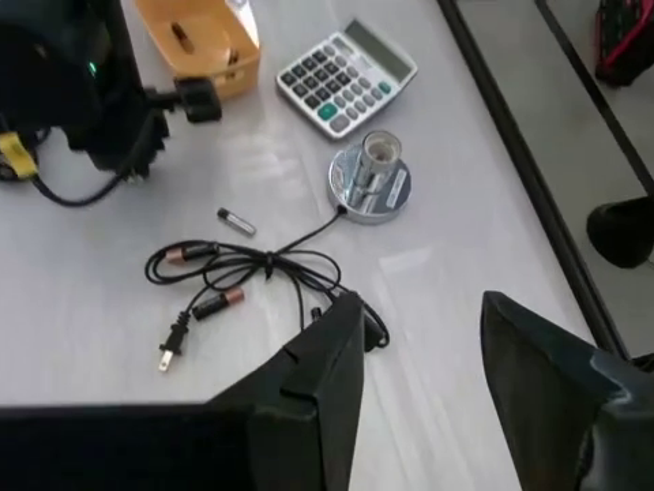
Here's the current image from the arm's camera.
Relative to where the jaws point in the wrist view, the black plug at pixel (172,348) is 171 mm down.
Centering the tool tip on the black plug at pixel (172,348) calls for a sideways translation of 205 mm left.
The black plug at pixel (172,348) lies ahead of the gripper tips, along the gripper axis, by 245 mm.
